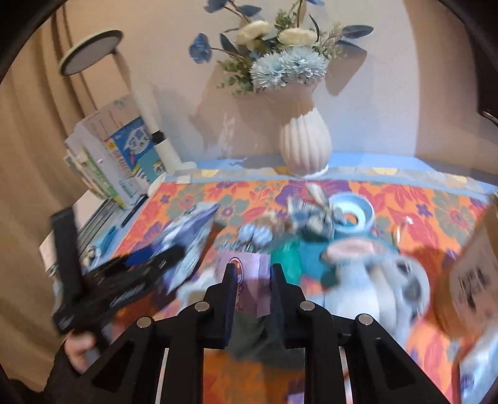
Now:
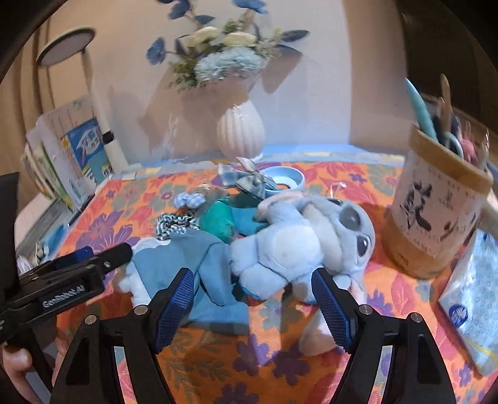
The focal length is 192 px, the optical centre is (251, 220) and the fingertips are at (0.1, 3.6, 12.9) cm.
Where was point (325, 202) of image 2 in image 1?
[393, 269]
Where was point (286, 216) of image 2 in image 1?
[355, 281]
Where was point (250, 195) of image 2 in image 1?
[319, 237]
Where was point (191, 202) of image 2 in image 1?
[258, 240]
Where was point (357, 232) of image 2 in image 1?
[415, 304]
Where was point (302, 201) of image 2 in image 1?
[371, 260]
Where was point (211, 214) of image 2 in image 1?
[279, 259]
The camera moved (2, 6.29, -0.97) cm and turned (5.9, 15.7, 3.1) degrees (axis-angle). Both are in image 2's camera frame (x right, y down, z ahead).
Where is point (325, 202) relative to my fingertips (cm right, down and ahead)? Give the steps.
Match in image 1: (393, 269)
Lens distortion: too large to triangulate
Depth by eye: about 14.9 cm
Right of the camera: about 6.1 cm
Down from the camera: about -1.5 cm
From the fingertips = (right, down, depth) - fingertips = (6.1, -1.5, 14.9) - (0.1, 3.6, 12.9) = (6.0, -5.1, 2.0) cm
Between the fingers? no
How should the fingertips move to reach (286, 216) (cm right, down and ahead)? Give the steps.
Match in image 1: (355, 281)
Lens distortion: too large to triangulate
Depth by eye: about 15.5 cm
Right of the camera = (x - centre x) * depth / focal length = (286 - 251) * 15.5 / 192 = 2.8 cm
Down from the camera = (y - centre y) * depth / focal length = (216 - 220) * 15.5 / 192 = -0.3 cm
From the fingertips = (right, down, depth) - fingertips = (2.8, -0.3, 15.5) - (0.1, 3.6, 12.9) = (2.7, -3.9, 2.6) cm
Between the fingers? no
